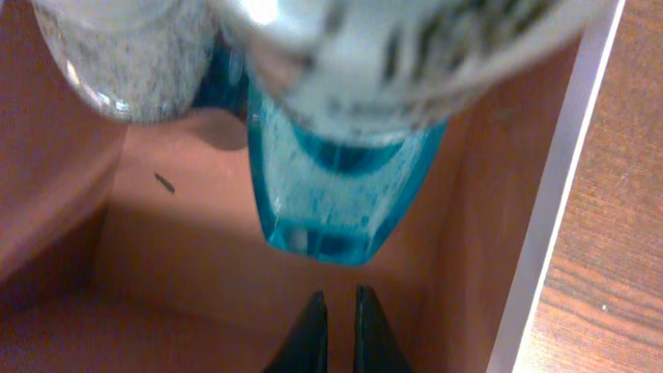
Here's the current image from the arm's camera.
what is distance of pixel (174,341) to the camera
~6.5 inches
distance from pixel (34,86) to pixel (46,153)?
~1.2 inches
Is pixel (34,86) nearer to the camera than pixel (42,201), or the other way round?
pixel (34,86)
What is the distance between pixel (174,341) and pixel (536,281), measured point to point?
~6.3 inches
